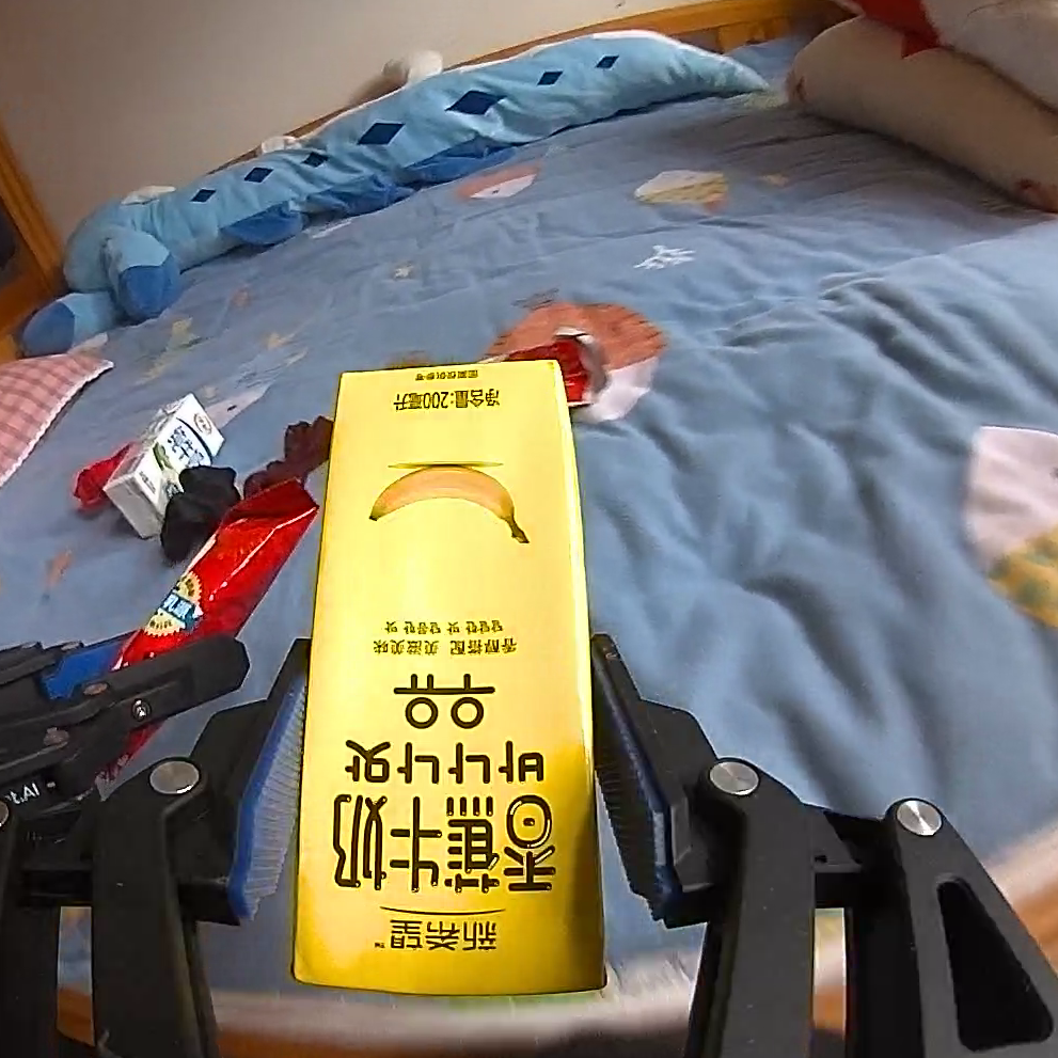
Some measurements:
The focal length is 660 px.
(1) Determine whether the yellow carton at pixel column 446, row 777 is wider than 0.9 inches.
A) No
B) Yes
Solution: B
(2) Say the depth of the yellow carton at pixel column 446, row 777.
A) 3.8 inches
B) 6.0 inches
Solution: A
